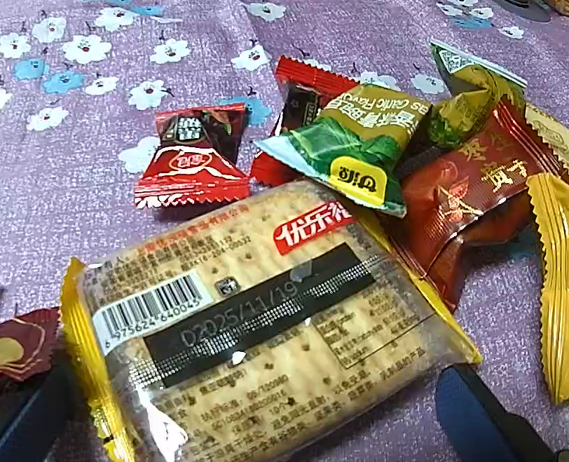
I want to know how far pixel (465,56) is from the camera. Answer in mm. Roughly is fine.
163 mm.
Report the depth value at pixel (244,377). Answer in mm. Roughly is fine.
92 mm.
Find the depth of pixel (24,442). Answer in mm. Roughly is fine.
72 mm.
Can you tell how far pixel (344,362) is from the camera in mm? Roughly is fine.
96 mm.
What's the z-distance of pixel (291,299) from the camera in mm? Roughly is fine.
105 mm.
